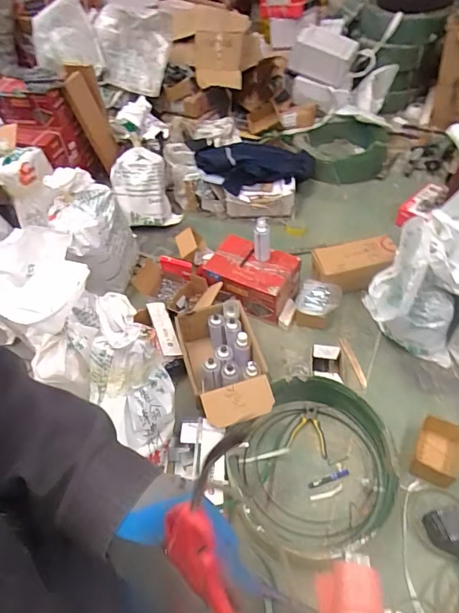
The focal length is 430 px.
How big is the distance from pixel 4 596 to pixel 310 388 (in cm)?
130.4

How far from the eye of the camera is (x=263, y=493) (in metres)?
1.414

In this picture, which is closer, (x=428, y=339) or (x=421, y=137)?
(x=428, y=339)

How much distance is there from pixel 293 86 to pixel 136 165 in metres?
1.132

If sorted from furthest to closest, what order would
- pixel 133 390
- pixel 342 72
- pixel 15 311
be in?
1. pixel 342 72
2. pixel 133 390
3. pixel 15 311

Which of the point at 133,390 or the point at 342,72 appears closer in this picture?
the point at 133,390

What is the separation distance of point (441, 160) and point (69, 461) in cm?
263.4

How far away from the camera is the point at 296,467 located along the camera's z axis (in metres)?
1.453

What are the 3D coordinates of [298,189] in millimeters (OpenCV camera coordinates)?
(358, -605, 2235)

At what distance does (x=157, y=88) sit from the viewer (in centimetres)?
246.7

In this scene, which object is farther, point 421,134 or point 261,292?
point 421,134

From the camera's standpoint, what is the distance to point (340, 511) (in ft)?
4.434

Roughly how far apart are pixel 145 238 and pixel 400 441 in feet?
4.947

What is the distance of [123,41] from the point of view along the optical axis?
2.458 m

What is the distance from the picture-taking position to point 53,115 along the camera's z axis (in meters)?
2.205

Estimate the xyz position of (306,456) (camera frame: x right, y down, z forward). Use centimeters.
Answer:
(26.4, 50.9, 147.2)

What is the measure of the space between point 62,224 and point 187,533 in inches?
66.89

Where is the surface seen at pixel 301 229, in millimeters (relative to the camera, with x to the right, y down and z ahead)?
(360, -385, 2166)

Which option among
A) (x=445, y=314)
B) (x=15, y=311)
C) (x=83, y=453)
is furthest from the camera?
(x=445, y=314)

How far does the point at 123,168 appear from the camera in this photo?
2172mm

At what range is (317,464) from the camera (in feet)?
4.764

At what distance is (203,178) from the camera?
7.267 feet

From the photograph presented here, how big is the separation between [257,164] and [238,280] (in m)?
0.745
